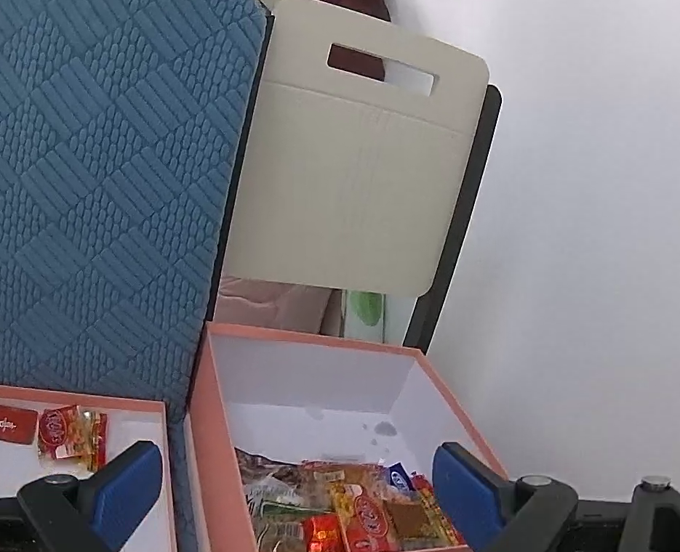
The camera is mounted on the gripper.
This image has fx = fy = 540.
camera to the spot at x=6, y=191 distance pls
I'd estimate 0.493 metres.

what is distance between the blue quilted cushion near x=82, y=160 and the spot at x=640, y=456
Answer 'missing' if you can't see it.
I get 0.739 metres.

